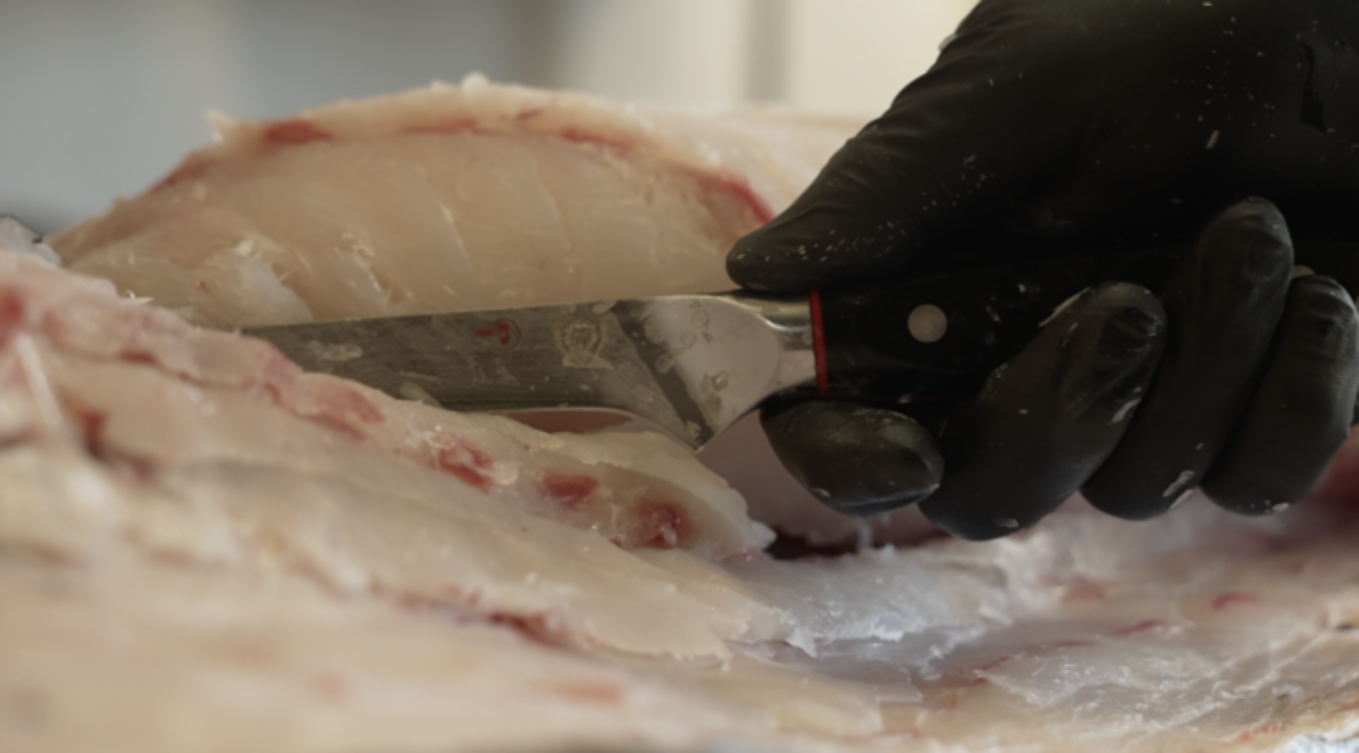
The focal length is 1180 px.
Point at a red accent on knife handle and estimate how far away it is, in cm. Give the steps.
Location: (818, 344)
Edges: (814, 291), (823, 397)
Size in pixels = sqrt((823 - 814)**2 + (397 - 291)**2) = 106 px
Actual size ~ 2.2 cm
Depth = focal length * actual size / size in pixels = 1180 * 2.2 / 106 = 24.5 cm
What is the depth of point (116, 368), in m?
0.19
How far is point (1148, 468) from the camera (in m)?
0.24
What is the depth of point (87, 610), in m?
0.16
